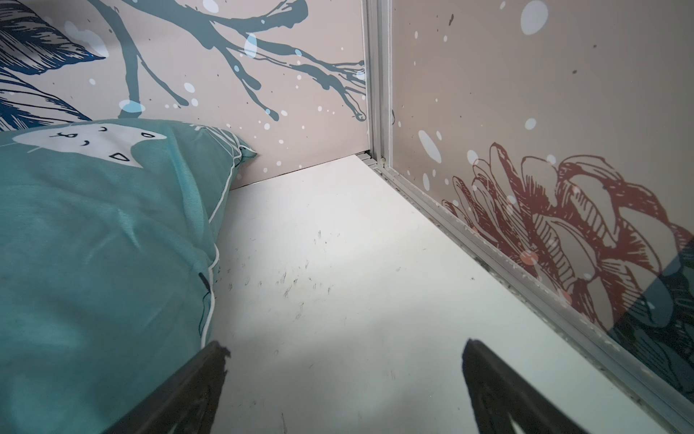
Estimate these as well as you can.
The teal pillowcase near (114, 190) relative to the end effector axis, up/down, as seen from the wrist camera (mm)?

up 28

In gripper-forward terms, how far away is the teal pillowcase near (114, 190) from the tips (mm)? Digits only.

90

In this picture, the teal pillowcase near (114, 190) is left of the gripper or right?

left

